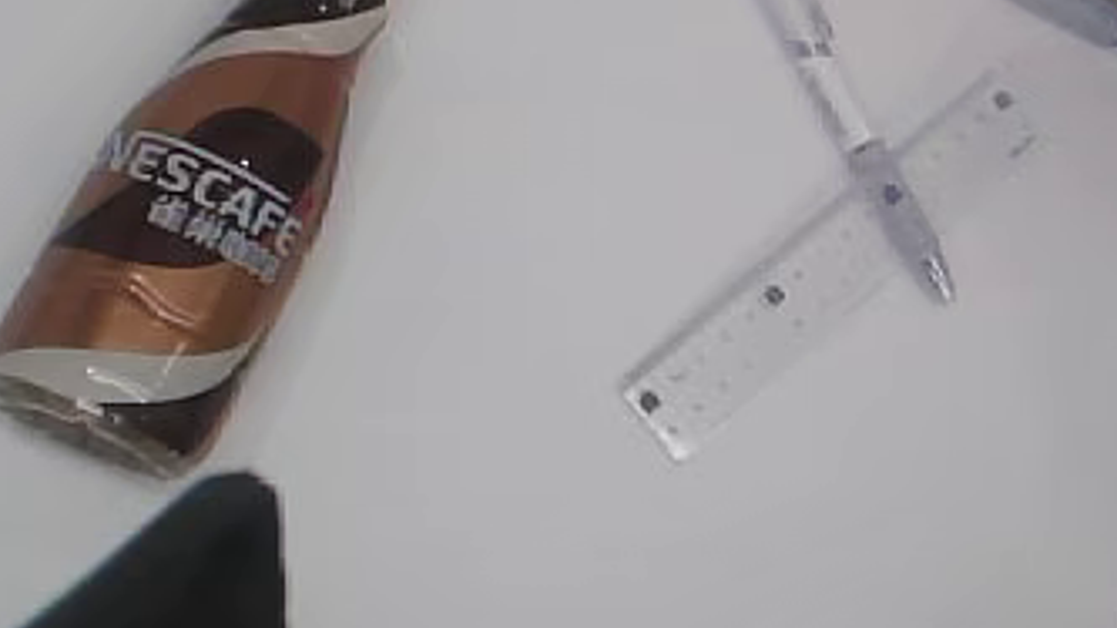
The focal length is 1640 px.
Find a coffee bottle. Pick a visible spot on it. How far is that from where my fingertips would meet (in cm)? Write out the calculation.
Where the fingertips would meet: pixel (712, 586), depth ≈ 12.0 cm
Coffee bottle: pixel (206, 213), depth ≈ 39.7 cm
Ahead = object depth - fingertip depth = 39.7 - 12.0 = 27.7 cm
Right of the fingertips ≈ -11.6 cm
Down from the fingertips ≈ -1.7 cm
Total distance = √(ahead² + right² + down²) = √(27.7² + (-11.6)² + (-1.7)²) = 30.1 cm
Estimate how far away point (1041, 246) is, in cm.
52.9
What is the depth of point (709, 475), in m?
0.47
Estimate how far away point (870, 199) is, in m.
0.51
